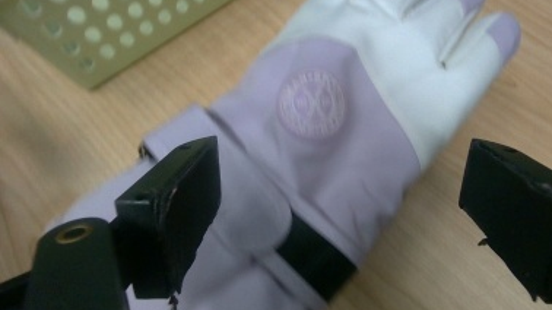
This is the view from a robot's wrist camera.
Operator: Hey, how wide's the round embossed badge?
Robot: 27 millimetres.
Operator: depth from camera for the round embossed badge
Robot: 126 millimetres.
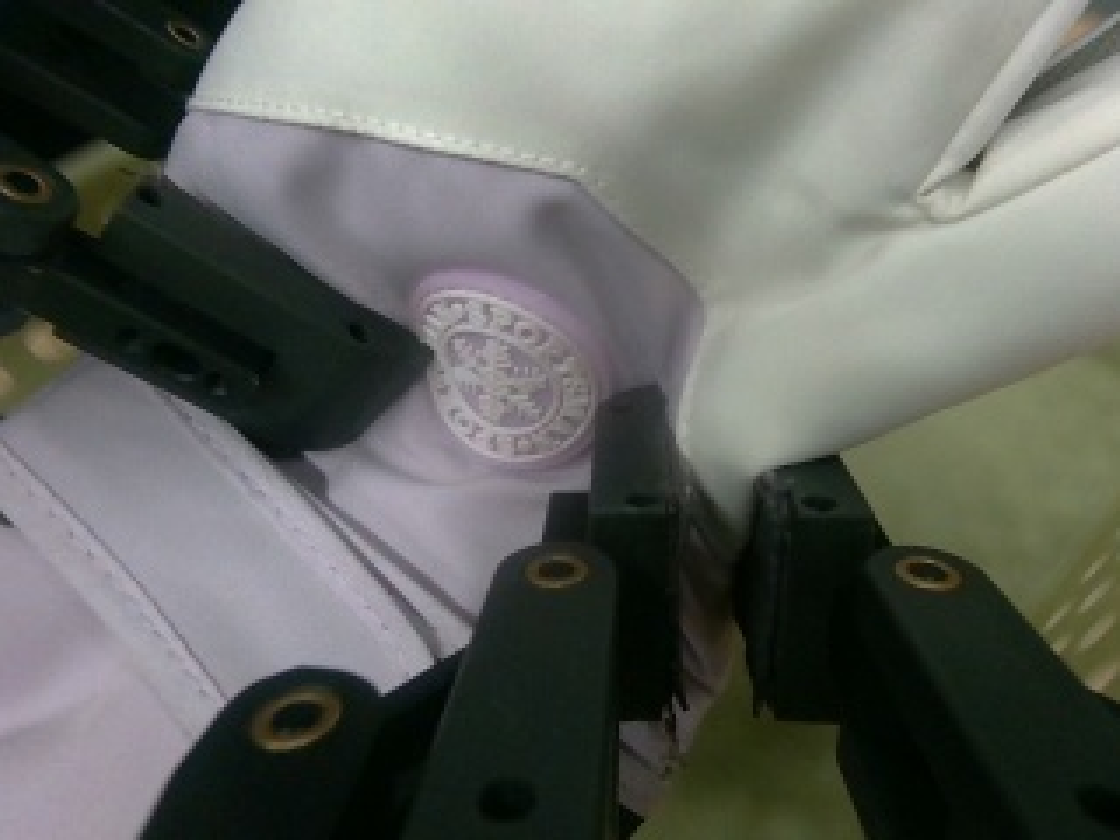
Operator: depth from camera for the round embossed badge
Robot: 88 millimetres.
